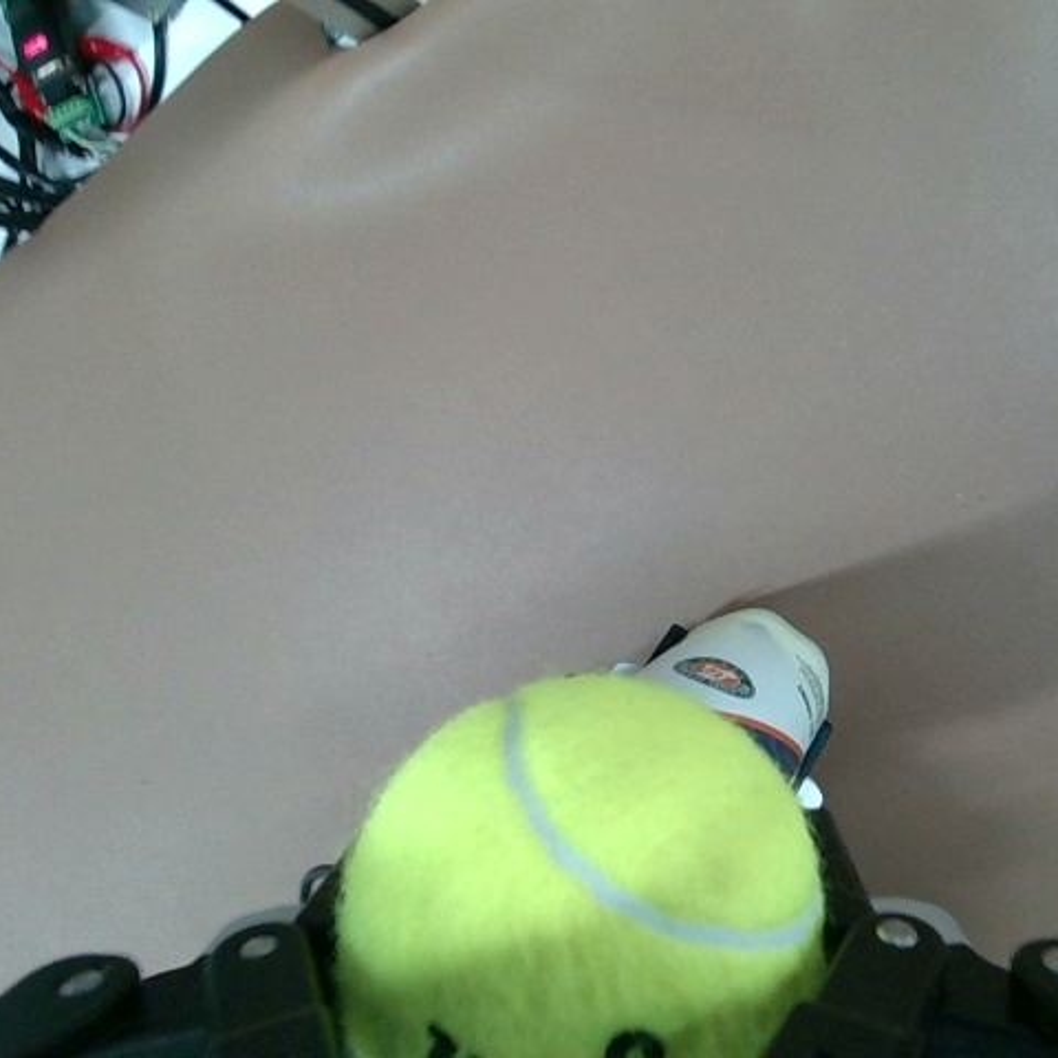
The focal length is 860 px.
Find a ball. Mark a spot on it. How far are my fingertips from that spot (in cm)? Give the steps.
Where the fingertips would meet: pixel (601, 843), depth ~ 16.4 cm
Ball: pixel (580, 880), depth ~ 9.8 cm
Forward = object depth - fingertip depth = 9.8 - 16.4 = -6.6 cm
Right of the fingertips ~ 0.2 cm
Down from the fingertips ~ -2.0 cm
Total distance = sqrt(forward**2 + right**2 + down**2) = sqrt((-6.6)**2 + 0.2**2 + (-2.0)**2) = 6.9 cm
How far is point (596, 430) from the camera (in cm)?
42.4
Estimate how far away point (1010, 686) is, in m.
0.382
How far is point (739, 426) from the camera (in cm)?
40.2
